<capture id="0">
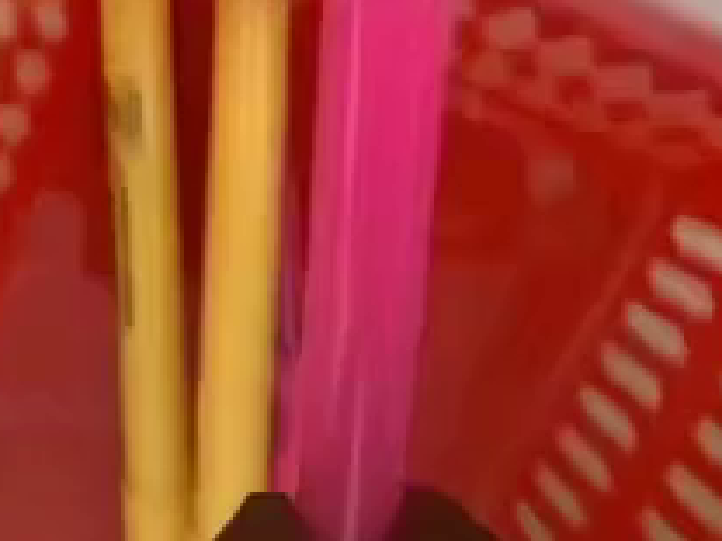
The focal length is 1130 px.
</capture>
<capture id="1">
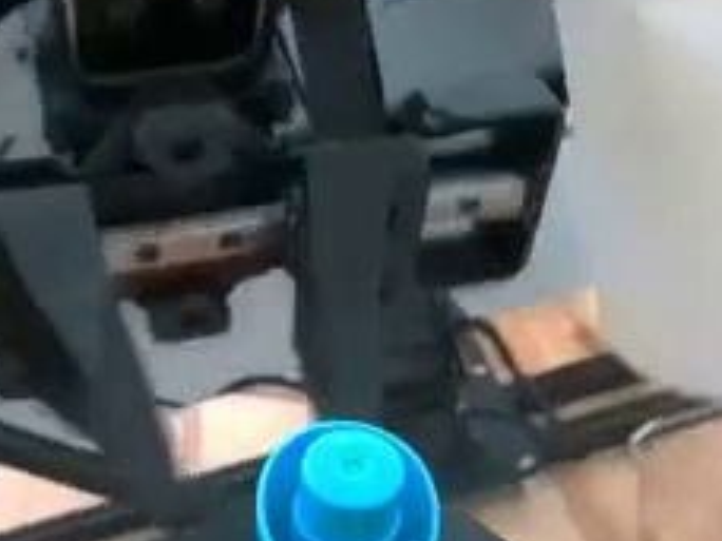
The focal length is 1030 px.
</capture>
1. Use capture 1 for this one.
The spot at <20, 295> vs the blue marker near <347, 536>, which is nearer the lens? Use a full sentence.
The spot at <20, 295> and the blue marker near <347, 536> differ in depth, and the closer of them is the blue marker near <347, 536>.
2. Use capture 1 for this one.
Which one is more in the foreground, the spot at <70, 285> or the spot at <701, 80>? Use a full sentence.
Of the two, the spot at <70, 285> and the spot at <701, 80>, the one nearest the camera is the spot at <70, 285>.
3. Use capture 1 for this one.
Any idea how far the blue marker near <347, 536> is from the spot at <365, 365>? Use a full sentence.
Going straight from the blue marker near <347, 536> to the spot at <365, 365> covers 4.6 in.
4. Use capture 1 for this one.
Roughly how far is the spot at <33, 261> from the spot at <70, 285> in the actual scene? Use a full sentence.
The 3D distance between the spot at <33, 261> and the spot at <70, 285> comes to 0.4 in.
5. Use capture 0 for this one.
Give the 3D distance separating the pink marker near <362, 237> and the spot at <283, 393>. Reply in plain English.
Straight-line distance, the pink marker near <362, 237> to the spot at <283, 393>: 3.1 in.
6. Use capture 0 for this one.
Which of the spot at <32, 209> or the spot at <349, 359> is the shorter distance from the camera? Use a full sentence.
Between the spot at <32, 209> and the spot at <349, 359>, the lens is nearest to the spot at <349, 359>.
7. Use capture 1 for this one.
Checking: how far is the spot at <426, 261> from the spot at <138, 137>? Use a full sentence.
Between the spot at <426, 261> and the spot at <138, 137>, the distance is 3.4 in.
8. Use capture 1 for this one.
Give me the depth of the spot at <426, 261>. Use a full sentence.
The distance from the camera to the spot at <426, 261> is 11.0 in.
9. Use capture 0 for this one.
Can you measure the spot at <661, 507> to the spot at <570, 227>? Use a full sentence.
The direct distance between the spot at <661, 507> and the spot at <570, 227> works out to 1.8 in.
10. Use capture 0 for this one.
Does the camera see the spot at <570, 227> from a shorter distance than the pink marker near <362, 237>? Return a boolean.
False
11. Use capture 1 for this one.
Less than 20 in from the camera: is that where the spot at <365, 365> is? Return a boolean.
True
